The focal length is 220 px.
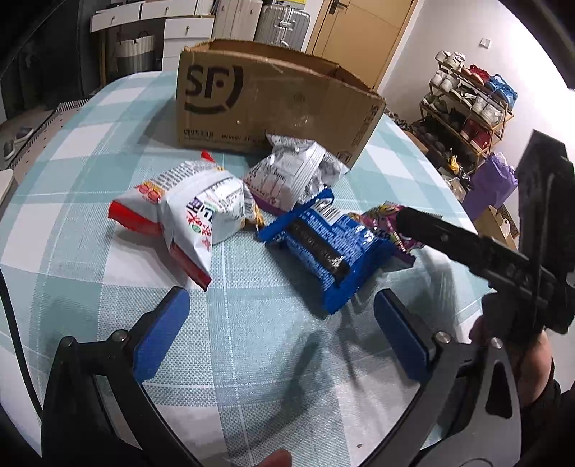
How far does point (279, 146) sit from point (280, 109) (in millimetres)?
42

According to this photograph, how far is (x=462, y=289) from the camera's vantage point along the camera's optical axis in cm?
22.9

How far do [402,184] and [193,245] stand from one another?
0.34 m

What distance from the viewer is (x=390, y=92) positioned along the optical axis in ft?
7.22

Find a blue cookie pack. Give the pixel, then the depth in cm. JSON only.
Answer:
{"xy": [323, 244], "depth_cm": 16.8}

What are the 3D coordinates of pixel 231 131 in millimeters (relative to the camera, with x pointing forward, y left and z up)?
(233, 58, 109)

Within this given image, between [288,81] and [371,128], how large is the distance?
112 mm

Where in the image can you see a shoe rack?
(467, 104)

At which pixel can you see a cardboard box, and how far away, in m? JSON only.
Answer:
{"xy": [272, 104], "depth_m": 0.207}

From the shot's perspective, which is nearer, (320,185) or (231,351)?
(231,351)

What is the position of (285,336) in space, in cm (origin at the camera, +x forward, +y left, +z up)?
(15.4, -0.3, -8.4)

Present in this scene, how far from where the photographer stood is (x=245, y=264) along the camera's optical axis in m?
0.18

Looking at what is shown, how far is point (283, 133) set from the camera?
0.24m

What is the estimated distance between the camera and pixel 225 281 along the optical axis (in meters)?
0.17

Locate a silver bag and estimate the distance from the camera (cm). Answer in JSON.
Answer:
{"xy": [291, 172], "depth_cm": 20.0}

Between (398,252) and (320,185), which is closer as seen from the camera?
(398,252)

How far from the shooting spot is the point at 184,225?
125mm

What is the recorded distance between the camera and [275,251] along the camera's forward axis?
19.6 centimetres

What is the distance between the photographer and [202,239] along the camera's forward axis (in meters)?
0.13

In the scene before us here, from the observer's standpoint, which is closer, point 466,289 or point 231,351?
point 231,351

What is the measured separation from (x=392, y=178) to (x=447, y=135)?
1.85 meters
